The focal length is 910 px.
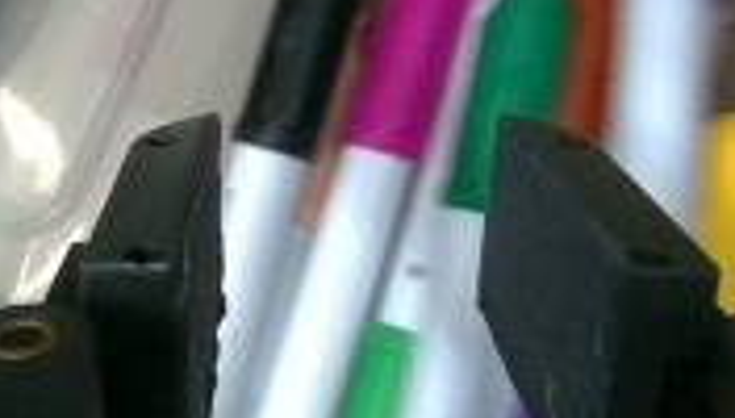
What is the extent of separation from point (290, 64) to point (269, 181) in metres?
0.022

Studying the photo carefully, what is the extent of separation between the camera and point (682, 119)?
0.163m

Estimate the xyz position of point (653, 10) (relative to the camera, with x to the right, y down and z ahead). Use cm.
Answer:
(5.0, -3.5, 16.4)

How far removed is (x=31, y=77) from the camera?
0.208 meters

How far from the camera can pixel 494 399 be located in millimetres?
169

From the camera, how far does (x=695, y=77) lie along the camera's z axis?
0.165m

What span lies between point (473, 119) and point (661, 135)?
0.105 ft

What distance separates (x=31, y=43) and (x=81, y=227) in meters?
0.047

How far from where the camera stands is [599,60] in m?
0.177

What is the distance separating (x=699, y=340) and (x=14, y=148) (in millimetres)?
172

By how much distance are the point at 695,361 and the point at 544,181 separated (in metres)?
0.022

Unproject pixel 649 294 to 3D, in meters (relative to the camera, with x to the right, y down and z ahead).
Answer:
(0.022, 0.007, 0.077)

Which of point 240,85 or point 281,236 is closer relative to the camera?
point 281,236

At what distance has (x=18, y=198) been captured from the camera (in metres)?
0.206

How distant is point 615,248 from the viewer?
7.9 centimetres

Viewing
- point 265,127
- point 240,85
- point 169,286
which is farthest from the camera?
point 240,85

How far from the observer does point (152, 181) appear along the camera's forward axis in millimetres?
88

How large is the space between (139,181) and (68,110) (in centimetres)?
13.0

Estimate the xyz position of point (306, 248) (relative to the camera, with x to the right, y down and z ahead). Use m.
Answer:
(-0.012, 0.007, 0.176)

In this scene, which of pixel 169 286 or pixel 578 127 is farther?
pixel 578 127

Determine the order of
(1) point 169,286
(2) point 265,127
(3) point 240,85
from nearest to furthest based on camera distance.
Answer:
(1) point 169,286 → (2) point 265,127 → (3) point 240,85

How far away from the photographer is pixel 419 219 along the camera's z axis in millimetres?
176

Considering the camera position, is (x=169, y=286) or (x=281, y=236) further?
(x=281, y=236)
